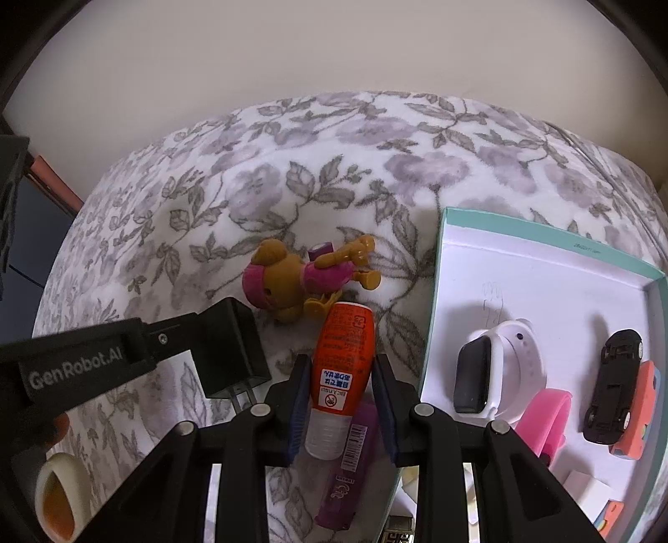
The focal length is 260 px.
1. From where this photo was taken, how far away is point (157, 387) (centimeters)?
About 16.3 cm from the camera.
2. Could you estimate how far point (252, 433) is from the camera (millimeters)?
Somewhere near 66 mm.
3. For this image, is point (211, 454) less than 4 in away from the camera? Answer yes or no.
Yes.
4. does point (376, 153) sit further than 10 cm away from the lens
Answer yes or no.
Yes.
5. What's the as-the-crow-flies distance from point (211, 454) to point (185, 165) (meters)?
Roughly 0.370 m.
